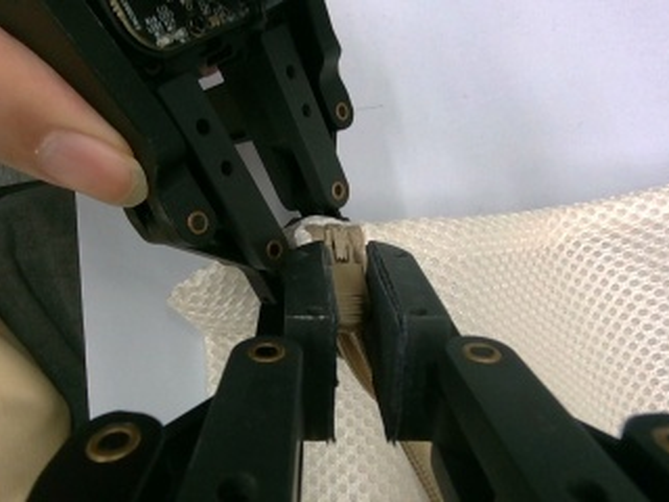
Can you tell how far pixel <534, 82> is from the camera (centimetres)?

That's 20 centimetres.

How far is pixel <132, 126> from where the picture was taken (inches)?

Roughly 3 inches.

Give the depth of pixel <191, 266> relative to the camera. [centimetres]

Depth: 16 centimetres.

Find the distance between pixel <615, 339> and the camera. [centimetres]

About 16 centimetres.

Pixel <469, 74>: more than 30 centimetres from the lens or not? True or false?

False.

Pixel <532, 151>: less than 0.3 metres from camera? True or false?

True.

